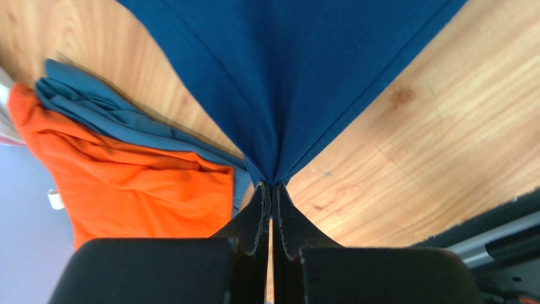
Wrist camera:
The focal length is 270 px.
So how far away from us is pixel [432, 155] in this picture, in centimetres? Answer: 20.2 cm
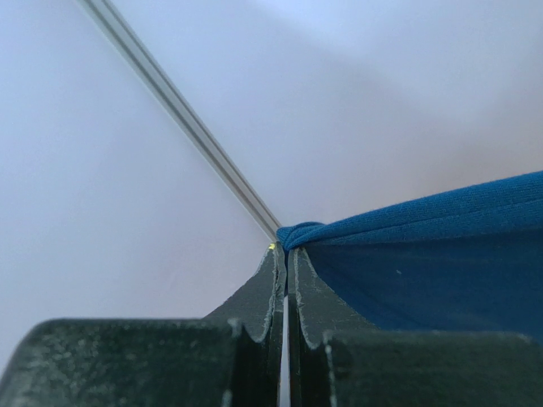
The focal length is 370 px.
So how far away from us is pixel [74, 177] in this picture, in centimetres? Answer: 56.9 cm
